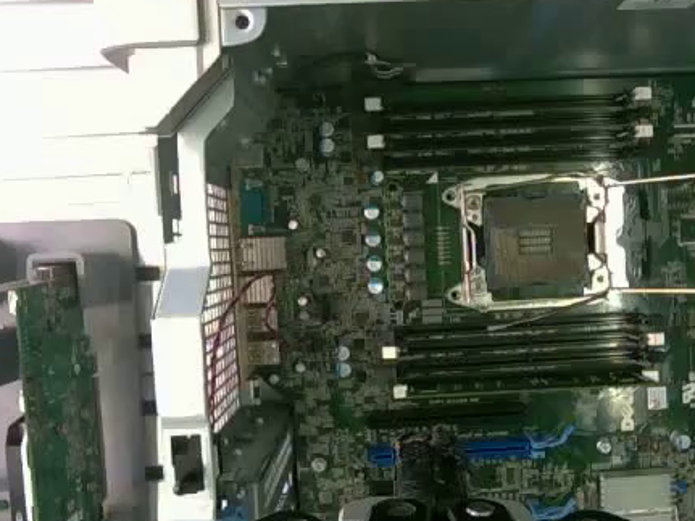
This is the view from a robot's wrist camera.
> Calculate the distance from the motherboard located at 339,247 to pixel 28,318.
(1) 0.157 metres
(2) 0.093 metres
(1) 0.157 metres
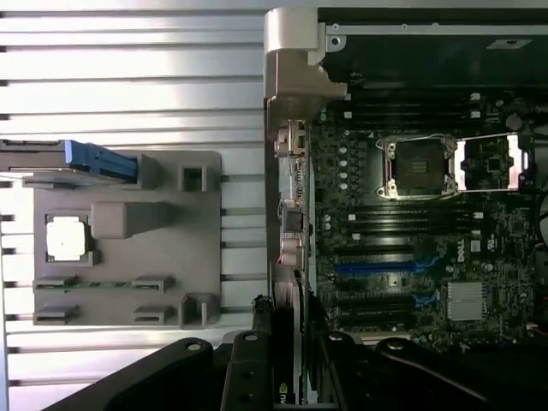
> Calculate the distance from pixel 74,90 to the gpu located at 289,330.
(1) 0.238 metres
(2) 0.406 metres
(2) 0.406 metres
